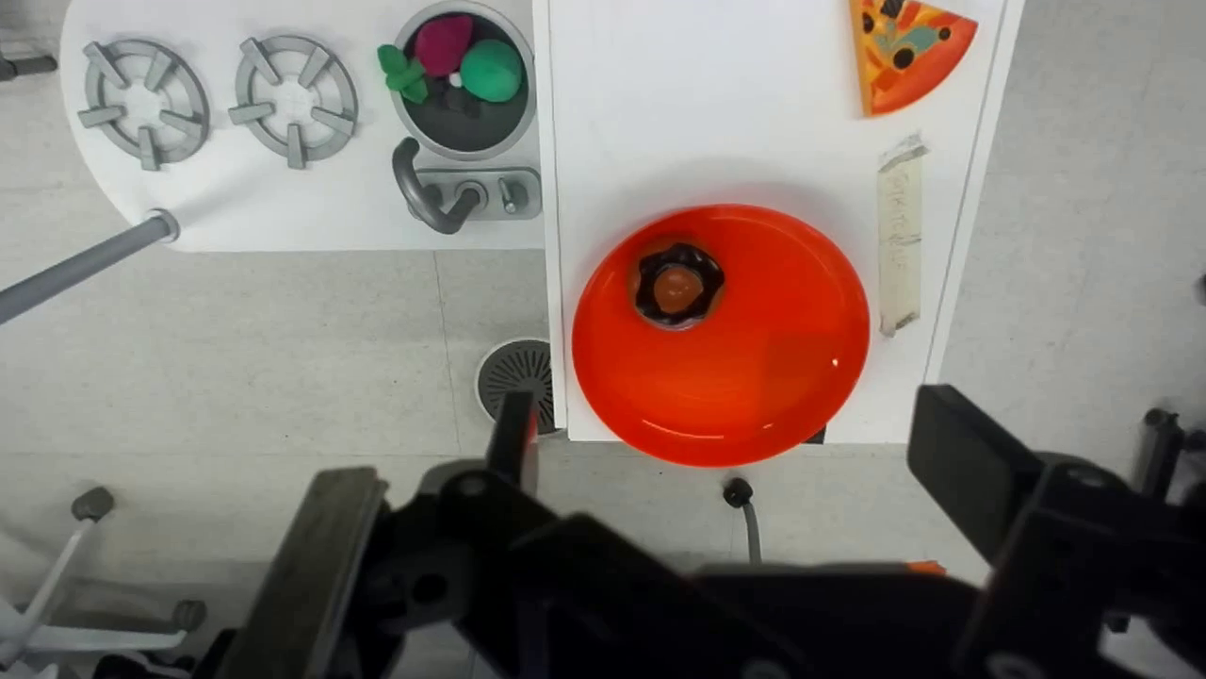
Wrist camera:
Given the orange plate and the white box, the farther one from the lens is the orange plate.
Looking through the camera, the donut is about 41.9 centimetres away.
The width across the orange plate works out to 18.5 centimetres.
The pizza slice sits 36.4 centimetres from the camera.
